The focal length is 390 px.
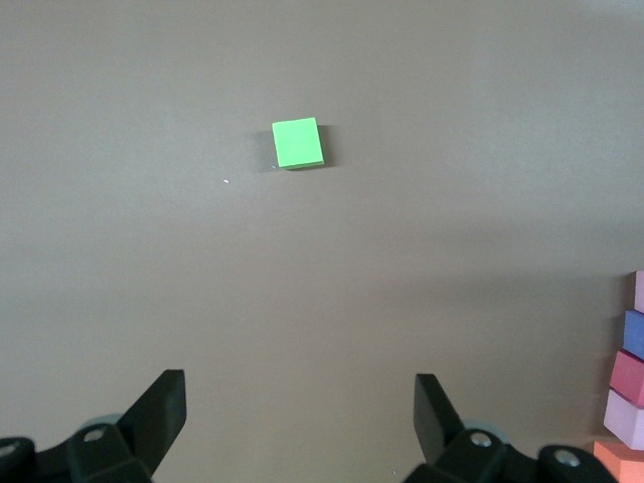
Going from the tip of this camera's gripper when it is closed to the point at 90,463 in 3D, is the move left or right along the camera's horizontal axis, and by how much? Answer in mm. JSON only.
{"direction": "left", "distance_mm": 46}

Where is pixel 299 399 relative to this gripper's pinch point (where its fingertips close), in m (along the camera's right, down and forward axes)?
(-0.032, 0.192, 0.476)

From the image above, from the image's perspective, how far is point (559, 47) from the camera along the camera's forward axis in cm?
55.4

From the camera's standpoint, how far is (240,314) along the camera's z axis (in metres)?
0.624

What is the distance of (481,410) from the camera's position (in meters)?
0.633

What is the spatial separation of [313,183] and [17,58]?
1.573 ft

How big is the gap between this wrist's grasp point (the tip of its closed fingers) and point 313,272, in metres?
0.447

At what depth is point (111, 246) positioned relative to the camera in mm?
615

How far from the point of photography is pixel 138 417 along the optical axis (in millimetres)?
115

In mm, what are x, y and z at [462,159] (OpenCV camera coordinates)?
(204, -129, 579)

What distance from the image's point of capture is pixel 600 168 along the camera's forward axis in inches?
22.63

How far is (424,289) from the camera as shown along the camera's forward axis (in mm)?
609

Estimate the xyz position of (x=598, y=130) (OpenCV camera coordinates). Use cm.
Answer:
(40.1, -17.0, 56.7)

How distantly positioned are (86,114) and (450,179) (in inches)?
22.07

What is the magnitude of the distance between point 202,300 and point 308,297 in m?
0.169

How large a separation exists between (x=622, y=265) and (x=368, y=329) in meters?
0.401

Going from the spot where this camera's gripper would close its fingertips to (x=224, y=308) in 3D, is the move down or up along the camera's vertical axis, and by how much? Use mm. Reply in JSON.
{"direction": "down", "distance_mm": 38}

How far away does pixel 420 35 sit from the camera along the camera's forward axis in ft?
1.829

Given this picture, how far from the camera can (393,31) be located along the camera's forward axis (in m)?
0.558

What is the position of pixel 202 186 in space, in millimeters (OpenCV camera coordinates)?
(-188, -91, 598)

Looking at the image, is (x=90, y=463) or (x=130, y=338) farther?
(x=130, y=338)

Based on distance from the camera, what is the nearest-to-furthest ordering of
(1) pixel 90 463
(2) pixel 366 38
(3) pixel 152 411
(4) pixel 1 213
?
(1) pixel 90 463
(3) pixel 152 411
(2) pixel 366 38
(4) pixel 1 213

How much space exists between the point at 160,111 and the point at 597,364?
2.584 ft

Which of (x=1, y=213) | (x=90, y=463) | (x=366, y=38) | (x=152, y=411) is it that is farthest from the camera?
(x=1, y=213)

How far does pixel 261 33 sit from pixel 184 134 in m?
0.186

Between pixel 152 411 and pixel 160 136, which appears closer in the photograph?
pixel 152 411
